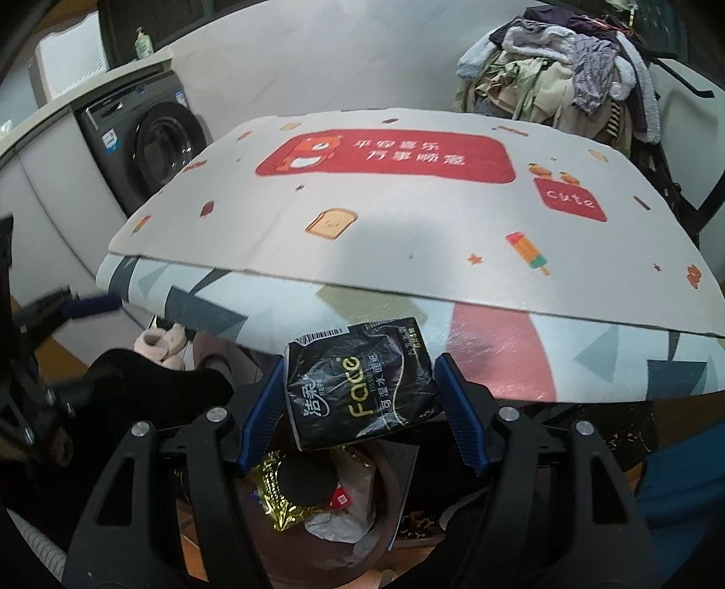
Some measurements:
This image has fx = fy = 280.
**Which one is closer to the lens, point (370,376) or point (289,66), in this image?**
point (370,376)

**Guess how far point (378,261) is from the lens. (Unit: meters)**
0.226 meters

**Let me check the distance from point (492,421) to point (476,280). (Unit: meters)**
0.147 meters

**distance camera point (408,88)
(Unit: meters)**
0.971 meters

